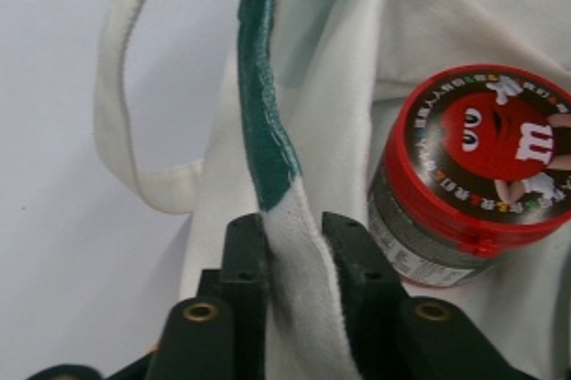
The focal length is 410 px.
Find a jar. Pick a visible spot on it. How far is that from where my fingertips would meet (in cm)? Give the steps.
Where the fingertips would meet: at (283, 251), depth ~ 11.4 cm
Jar: at (493, 171), depth ~ 12.4 cm
Forward = object depth - fingertip depth = 12.4 - 11.4 = 1.0 cm
Right of the fingertips ~ 6.5 cm
Down from the fingertips ~ -2.4 cm
Straight-line distance = sqrt(forward**2 + right**2 + down**2) = sqrt(1.0**2 + 6.5**2 + (-2.4)**2) = 7.0 cm
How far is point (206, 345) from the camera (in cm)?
6.3
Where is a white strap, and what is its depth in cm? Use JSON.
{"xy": [165, 188], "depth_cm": 21.8}
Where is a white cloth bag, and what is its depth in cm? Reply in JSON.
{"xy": [556, 306], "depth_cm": 17.5}
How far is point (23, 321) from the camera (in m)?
0.199
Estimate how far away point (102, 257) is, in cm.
20.8
